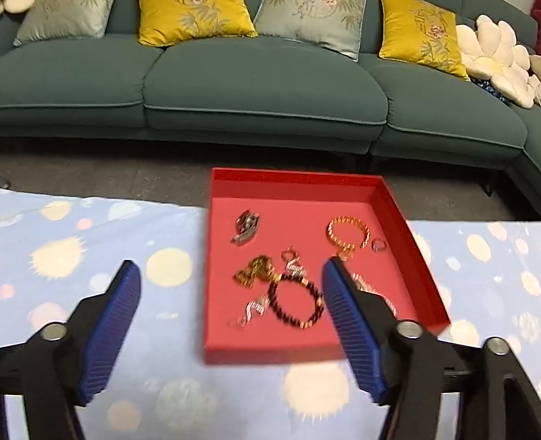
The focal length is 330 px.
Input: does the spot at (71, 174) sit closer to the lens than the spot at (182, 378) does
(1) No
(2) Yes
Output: 1
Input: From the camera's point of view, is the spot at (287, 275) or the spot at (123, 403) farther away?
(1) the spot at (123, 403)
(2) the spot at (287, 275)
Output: 2
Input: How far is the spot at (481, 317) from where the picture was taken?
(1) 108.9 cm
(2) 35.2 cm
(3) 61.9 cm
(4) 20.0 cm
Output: 2
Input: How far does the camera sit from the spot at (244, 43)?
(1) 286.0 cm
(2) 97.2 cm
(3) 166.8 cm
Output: 2
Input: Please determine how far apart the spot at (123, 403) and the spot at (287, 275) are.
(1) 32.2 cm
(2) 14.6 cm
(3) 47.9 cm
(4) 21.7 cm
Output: 4
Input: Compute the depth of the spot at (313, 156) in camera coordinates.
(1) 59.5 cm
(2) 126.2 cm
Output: 2
